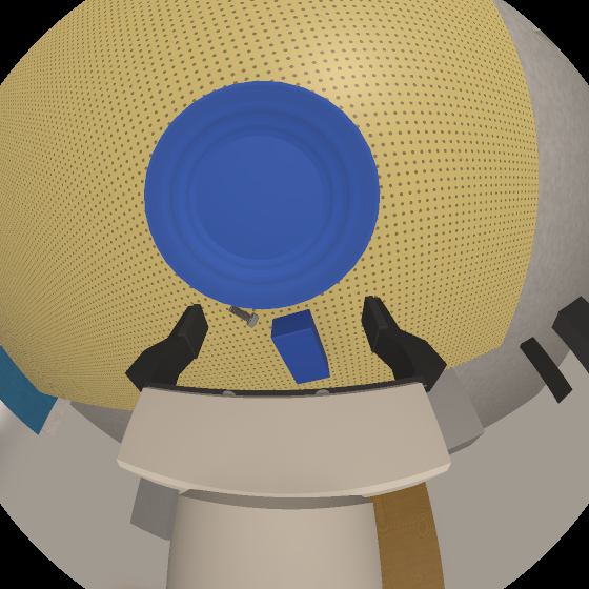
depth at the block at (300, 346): 19.6 cm
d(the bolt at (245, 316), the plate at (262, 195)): 10.7 cm
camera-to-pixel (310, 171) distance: 14.1 cm
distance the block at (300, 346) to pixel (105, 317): 24.7 cm
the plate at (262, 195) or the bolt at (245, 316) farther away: The bolt
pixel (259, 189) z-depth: 14.7 cm
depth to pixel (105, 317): 21.5 cm
